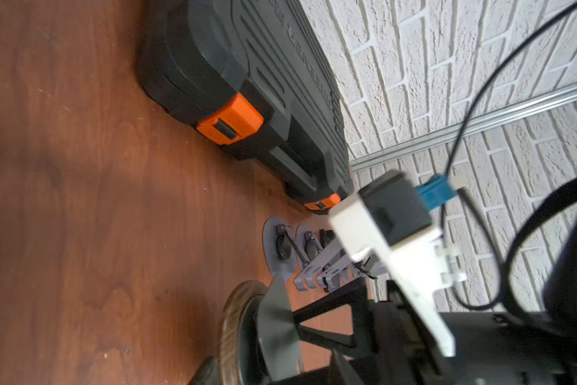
* **in-plane offset from the tool axis to the orange latch near (236, 120):** 0.035 m to the left, 0.065 m up
* **finger-to-black tool case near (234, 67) gap:** 0.185 m
* **end effector tip to the disc near (236, 347) distance:** 0.073 m
* **lens-to-orange latch near (236, 120) distance:** 0.218 m
